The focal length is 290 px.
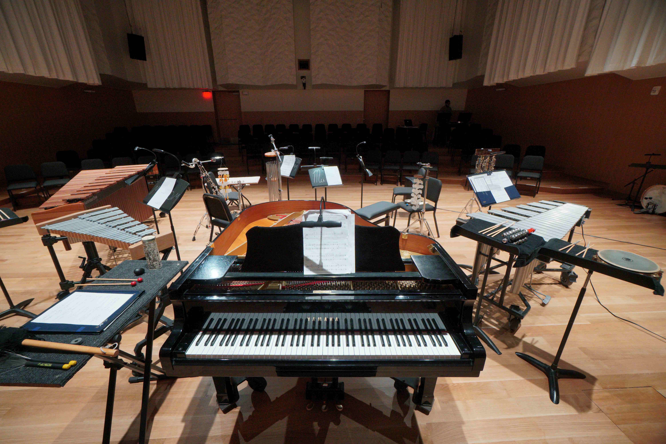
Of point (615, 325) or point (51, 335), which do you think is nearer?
point (51, 335)

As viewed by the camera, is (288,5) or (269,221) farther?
(288,5)

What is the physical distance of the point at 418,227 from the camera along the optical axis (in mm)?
4613

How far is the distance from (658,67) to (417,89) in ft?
20.6

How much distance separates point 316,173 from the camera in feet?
12.1

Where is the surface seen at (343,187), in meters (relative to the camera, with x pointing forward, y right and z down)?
(7.18, 0.26, -0.85)

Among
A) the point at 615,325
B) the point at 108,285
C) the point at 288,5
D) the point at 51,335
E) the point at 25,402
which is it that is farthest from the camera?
the point at 288,5

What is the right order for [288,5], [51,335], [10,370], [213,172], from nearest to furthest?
1. [10,370]
2. [51,335]
3. [213,172]
4. [288,5]

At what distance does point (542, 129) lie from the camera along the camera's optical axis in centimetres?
782

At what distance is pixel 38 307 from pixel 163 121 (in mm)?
9306

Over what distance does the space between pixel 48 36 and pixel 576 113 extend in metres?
11.6

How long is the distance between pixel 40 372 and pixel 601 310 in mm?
3930

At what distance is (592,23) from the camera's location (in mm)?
5297

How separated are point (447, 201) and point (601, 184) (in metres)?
3.71

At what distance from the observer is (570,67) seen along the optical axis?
225 inches

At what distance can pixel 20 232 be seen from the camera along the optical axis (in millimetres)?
4508

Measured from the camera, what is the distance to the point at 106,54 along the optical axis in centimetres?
762

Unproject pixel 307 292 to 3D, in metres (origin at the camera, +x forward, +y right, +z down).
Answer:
(1.30, -0.11, 0.32)

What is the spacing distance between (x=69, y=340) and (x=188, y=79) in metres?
9.95

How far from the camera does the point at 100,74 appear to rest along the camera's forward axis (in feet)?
25.4

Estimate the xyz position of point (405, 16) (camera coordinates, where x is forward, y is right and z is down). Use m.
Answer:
(8.93, 2.24, -6.37)

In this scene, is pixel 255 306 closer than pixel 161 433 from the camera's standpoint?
Yes

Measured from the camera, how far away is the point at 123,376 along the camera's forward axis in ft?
6.76
